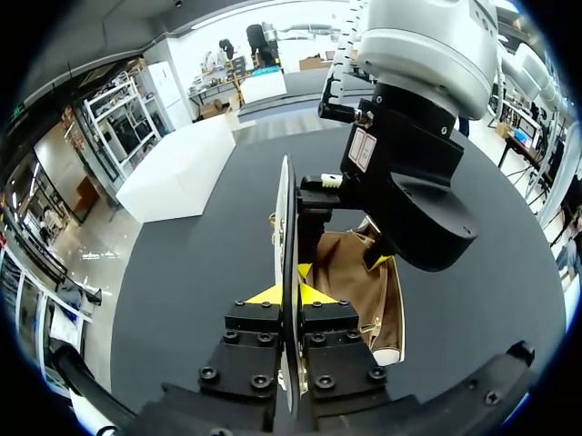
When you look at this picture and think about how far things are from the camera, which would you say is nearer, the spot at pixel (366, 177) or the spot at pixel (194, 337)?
Measured from the camera, the closer of the spot at pixel (366, 177) and the spot at pixel (194, 337) is the spot at pixel (366, 177).
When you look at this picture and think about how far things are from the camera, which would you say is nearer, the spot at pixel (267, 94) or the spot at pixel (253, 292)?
Measured from the camera, the closer of the spot at pixel (267, 94) and the spot at pixel (253, 292) is the spot at pixel (253, 292).
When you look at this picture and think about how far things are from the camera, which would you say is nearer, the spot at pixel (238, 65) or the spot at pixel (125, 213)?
Measured from the camera, the closer of the spot at pixel (238, 65) and the spot at pixel (125, 213) is the spot at pixel (125, 213).
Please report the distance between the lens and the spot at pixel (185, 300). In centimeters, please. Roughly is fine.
In this image, the depth of the spot at pixel (185, 300) is roughly 33 cm.
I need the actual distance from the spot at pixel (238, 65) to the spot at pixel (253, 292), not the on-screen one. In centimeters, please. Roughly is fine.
Going straight from the spot at pixel (238, 65) to the spot at pixel (253, 292) covers 587 cm.
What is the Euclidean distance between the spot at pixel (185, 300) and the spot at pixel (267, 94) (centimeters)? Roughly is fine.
The spot at pixel (185, 300) and the spot at pixel (267, 94) sit about 144 cm from each other.
